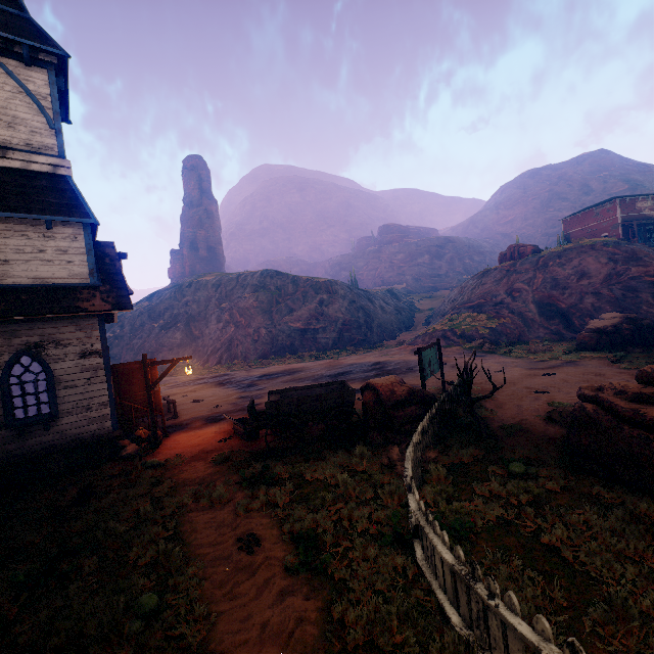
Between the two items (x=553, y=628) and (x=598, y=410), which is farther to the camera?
(x=598, y=410)

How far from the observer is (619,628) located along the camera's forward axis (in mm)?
3525

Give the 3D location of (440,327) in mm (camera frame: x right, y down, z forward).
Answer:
(10981, 49, 31516)

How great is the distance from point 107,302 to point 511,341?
26677 millimetres

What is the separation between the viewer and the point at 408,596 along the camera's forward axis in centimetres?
430

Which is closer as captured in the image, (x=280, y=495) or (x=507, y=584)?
(x=507, y=584)

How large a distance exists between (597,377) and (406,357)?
1448 centimetres

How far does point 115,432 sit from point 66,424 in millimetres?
1363

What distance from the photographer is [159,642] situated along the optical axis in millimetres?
3902

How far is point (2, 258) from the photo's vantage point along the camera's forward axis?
9.54 meters

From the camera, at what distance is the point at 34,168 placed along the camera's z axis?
10281 millimetres

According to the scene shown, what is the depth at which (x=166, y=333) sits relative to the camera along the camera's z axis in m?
47.2

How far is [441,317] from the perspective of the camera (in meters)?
37.2

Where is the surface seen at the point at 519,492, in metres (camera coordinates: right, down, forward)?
(3.64, 3.12, 6.18)

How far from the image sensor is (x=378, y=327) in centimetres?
4138

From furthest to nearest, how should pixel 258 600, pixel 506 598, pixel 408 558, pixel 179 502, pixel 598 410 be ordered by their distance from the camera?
pixel 179 502 → pixel 598 410 → pixel 408 558 → pixel 258 600 → pixel 506 598

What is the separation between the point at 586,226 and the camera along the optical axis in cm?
4397

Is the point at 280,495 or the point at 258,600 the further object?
the point at 280,495

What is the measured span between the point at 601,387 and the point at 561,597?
5061 mm

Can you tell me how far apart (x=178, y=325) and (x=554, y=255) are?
47364mm

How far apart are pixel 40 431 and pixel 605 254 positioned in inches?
1531

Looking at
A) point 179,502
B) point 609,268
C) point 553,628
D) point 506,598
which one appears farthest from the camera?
point 609,268

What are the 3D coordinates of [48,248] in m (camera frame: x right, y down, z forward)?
(-8.68, -2.44, 10.19)
